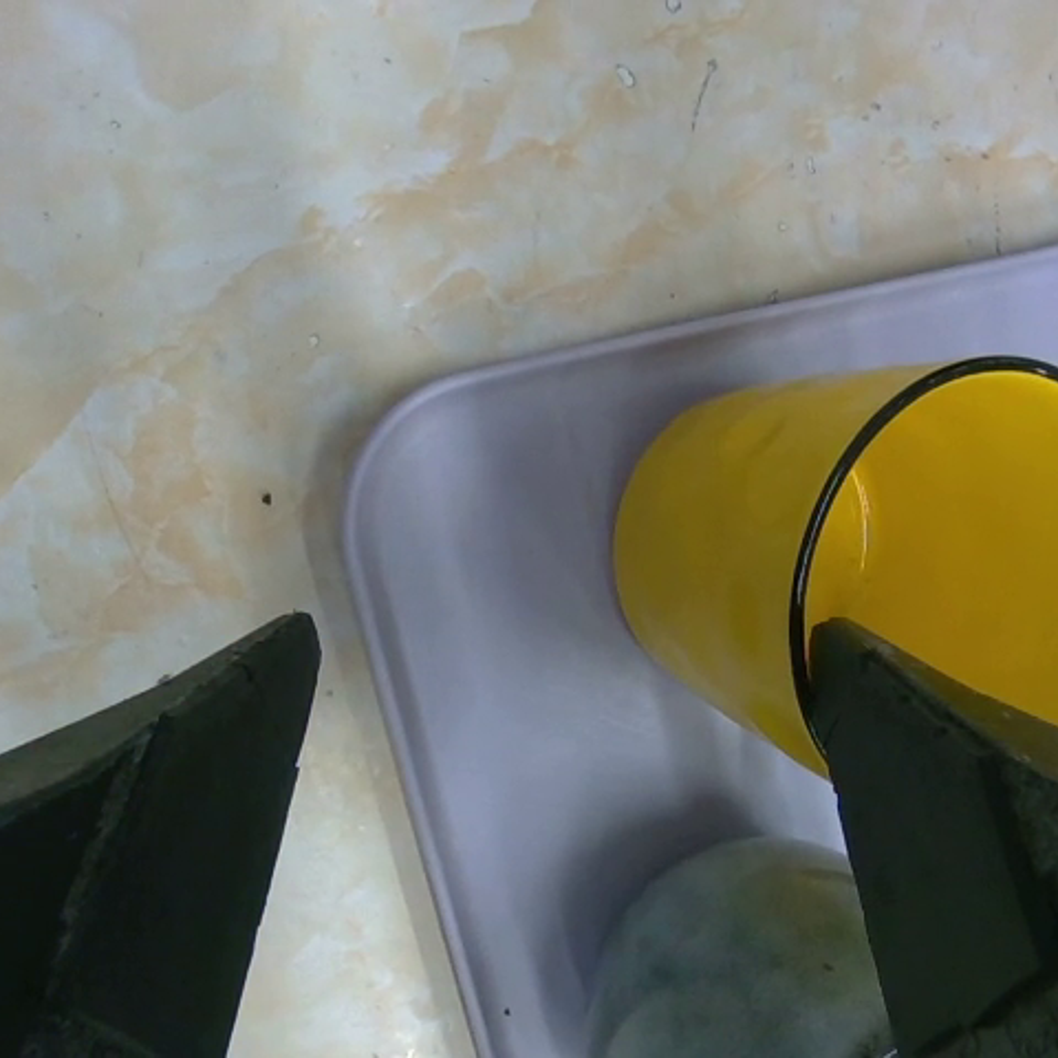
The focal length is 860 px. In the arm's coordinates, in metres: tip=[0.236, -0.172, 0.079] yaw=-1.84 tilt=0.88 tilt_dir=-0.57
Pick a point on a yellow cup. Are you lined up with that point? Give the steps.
Yellow cup: pixel (959, 508)
Going straight down, the gripper lands at: (476, 598)
Error right in the picture ≈ 0.110 m
Error up in the picture ≈ 0.021 m
Picture right, in the arm's axes = (cos(yaw), sin(yaw)) = (cos(-1.84), sin(-1.84)) = (-0.266, -0.964)
Picture up, in the arm's axes = (-sin(yaw), cos(yaw)) = (0.964, -0.266)
Move = error right × picture right + error up × picture up = 0.110 × (-0.266, -0.964) + 0.021 × (0.964, -0.266) = (-0.009, -0.112) m
Goal = tip + move = (0.236, -0.172) + (-0.009, -0.112) = (0.227, -0.284) m
Length of the move = √((-0.009)² + (-0.112)²) = 0.112 m
Lined up (within 0.02 m)? 0.112 ≥ 0.02, so no
